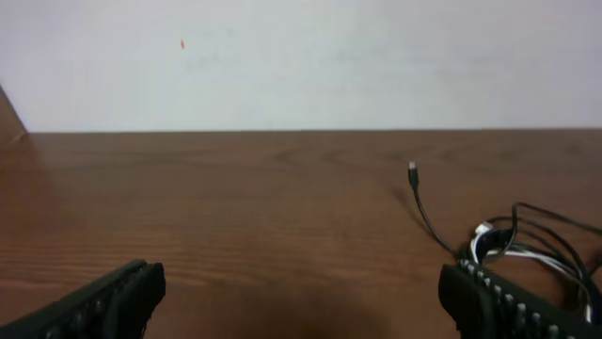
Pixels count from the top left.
> Determine the distance from the point at column 19, row 285 to the point at column 244, row 213. Use millimetres. Just the number.
255
> please estimate depth for the point at column 23, row 141
Use millimetres. Just the number.
584
> For the log: distance between the point at column 440, row 250 and the point at column 193, row 59 (millimetres)? Just the number.
494
> distance camera the point at column 193, row 59
Use millimetres. Just the number.
538
> Which is the far one, the point at column 538, row 188 or the point at column 440, row 250?
point at column 538, row 188
